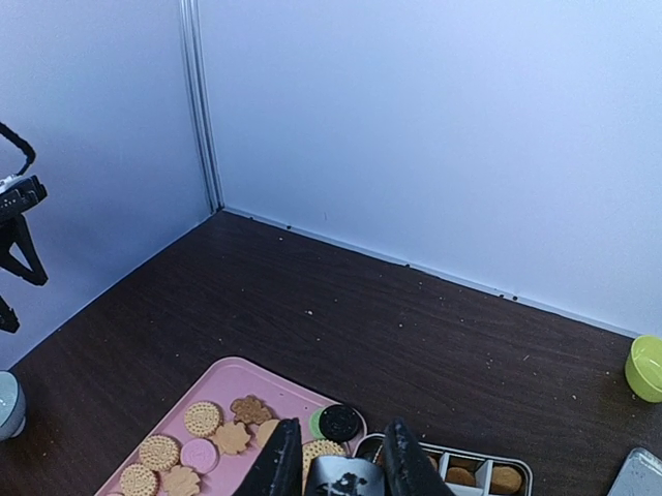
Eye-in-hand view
[request] Tell me the distance between the surface at (233,253) and the surface at (322,322). (Unit: inches)
[reply] around 9.8 inches
[request] Tell me the distance between the surface at (94,174) and the surface at (60,186). (Unit: inches)
[reply] around 2.9 inches
[request] Tell me the distance between the surface at (232,403) and the surface at (612,43). (Unit: inches)
[reply] around 26.4 inches
[request] So how far away from us is the surface at (318,334) in this picture, in inches?
[reply] around 19.5 inches
